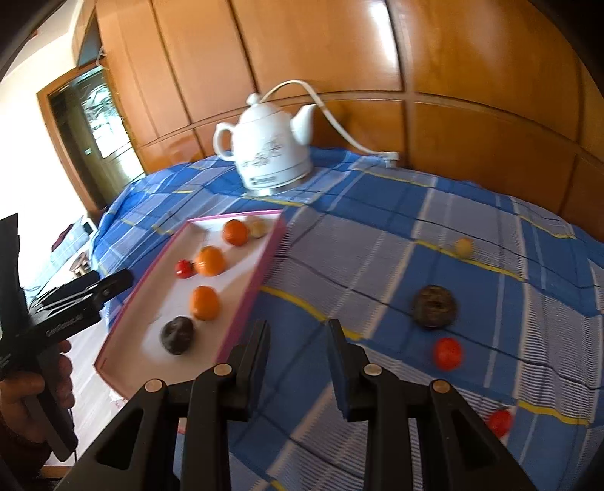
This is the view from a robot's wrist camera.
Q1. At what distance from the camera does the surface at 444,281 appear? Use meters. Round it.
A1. 0.22

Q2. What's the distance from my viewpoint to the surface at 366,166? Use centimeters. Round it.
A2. 44

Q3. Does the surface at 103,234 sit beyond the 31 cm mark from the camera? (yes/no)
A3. yes

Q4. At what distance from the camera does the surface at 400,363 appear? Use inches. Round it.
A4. 7

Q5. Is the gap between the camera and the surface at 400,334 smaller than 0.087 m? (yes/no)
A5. no

